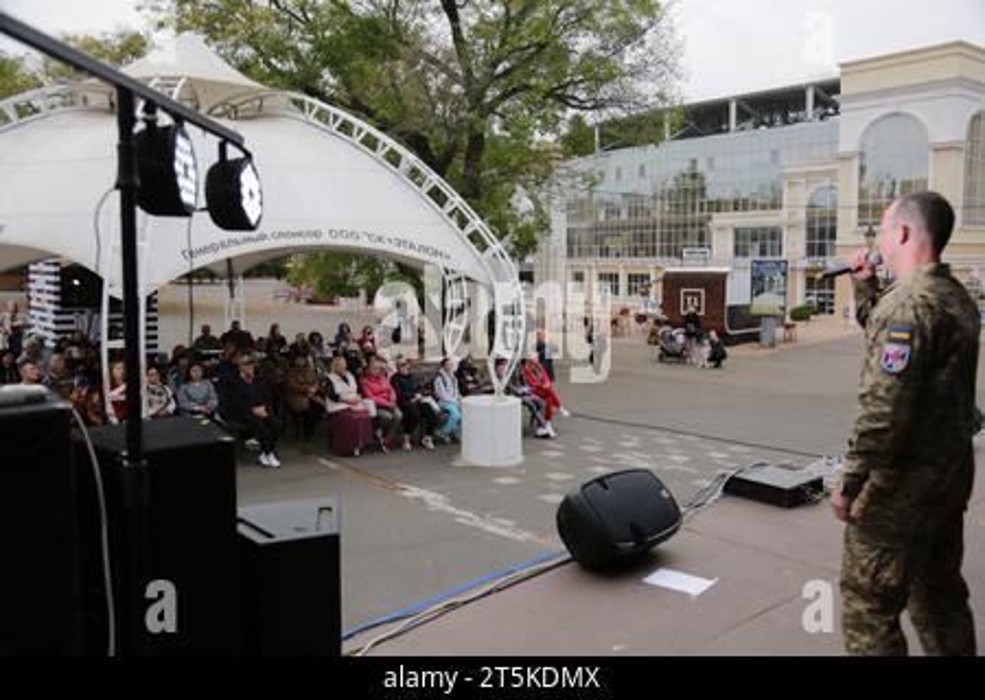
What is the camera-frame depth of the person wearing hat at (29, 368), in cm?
871.1
